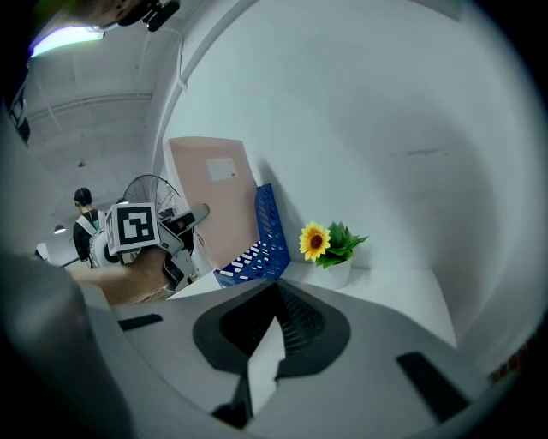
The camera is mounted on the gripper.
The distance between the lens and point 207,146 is 28 cm.
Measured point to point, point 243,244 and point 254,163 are 30 cm apart.
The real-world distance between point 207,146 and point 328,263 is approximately 40 cm.
